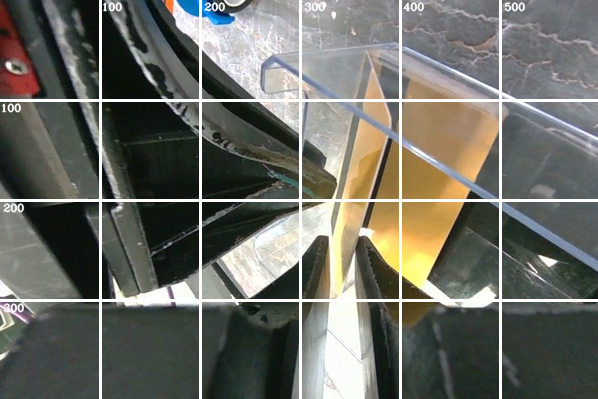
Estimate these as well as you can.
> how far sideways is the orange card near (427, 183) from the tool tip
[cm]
3.4 centimetres to the right.
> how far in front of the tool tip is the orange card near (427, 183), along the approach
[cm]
Roughly 1.5 centimetres.
